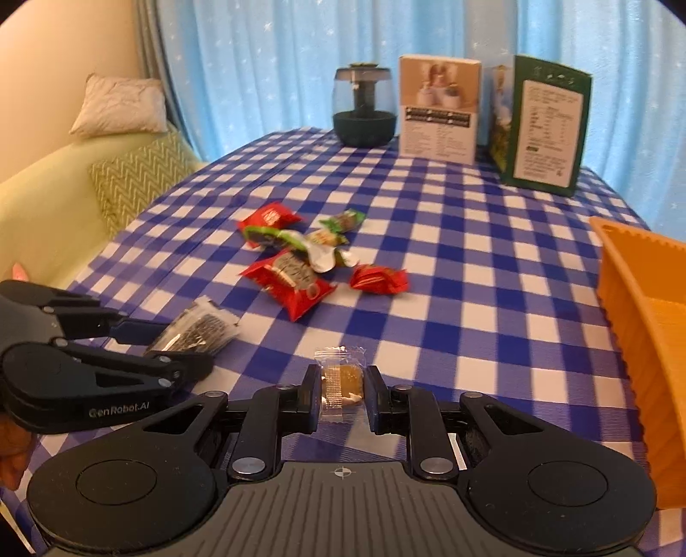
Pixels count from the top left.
Question: which of the spot at (178, 156) and the spot at (269, 440) does the camera see from farther away
Use a full sentence.
Answer: Given the spot at (178, 156) and the spot at (269, 440), the farther one from the lens is the spot at (178, 156).

Question: Looking at this photo, what's the depth of the spot at (420, 188)? Use a full sentence.
Answer: Along the camera's viewing axis, the spot at (420, 188) is 40.5 centimeters out.

Question: distance camera the spot at (160, 111)
Use a full sentence.
Answer: In camera coordinates, the spot at (160, 111) has a depth of 104.1 centimeters.

Question: The spot at (365, 42) is how far from the camera? Use a full sentence.
Answer: From where the picture was taken, the spot at (365, 42) is about 65.4 centimeters away.

Question: Tell me the distance from the viewpoint to the spot at (191, 265). Use a full sentence.
Answer: The spot at (191, 265) appears at a camera distance of 31.0 centimeters.

Question: how far away is the spot at (468, 364) from the camera in this shot
Use a full sentence.
Answer: Looking through the camera, the spot at (468, 364) is about 20.4 centimeters away.

Question: Not the pixel distance, the real one: how far is the spot at (178, 156) from the spot at (269, 440)? Use a full sentence.
Answer: The Euclidean distance from the spot at (178, 156) to the spot at (269, 440) measures 134.3 centimeters.

